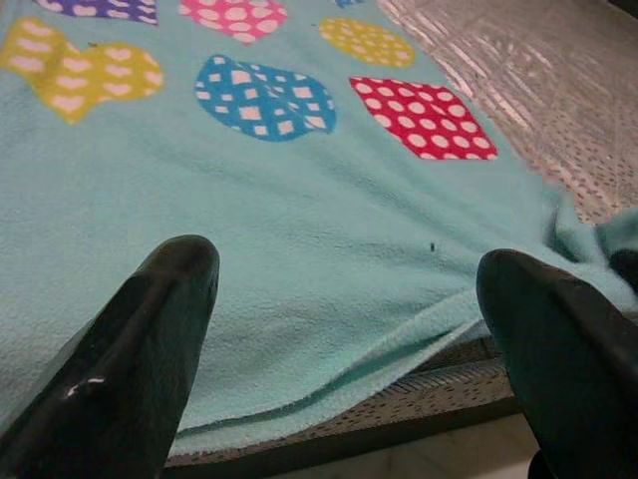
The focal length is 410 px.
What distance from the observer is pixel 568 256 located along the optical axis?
1.155ft

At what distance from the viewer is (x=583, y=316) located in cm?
6.8

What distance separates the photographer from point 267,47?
0.444 m

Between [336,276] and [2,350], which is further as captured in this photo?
[336,276]

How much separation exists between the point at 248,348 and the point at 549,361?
16.1 centimetres

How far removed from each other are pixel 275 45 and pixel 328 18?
14.5 centimetres

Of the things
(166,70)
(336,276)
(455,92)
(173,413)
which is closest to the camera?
(173,413)

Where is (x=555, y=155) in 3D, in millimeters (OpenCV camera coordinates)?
(281, -103, 489)

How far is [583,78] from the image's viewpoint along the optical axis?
74.0 cm

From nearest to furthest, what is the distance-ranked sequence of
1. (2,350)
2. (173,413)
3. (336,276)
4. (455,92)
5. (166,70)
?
1. (173,413)
2. (2,350)
3. (336,276)
4. (166,70)
5. (455,92)

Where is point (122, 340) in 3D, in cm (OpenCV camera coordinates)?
(-3.0, 1.5, 6.0)

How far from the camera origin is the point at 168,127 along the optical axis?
30.2cm

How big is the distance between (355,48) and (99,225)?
1.326ft

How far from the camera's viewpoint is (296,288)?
234 mm

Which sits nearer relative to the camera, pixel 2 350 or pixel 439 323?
pixel 2 350

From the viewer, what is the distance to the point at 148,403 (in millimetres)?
65

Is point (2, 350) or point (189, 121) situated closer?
point (2, 350)

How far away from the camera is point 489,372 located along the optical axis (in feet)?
1.020

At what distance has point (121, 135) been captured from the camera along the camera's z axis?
28.1cm

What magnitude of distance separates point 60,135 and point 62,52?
0.109 meters

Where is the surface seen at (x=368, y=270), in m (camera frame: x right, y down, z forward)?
(0.029, 0.020, 0.257)

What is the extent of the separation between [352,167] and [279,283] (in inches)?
5.57

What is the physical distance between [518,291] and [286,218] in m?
0.200
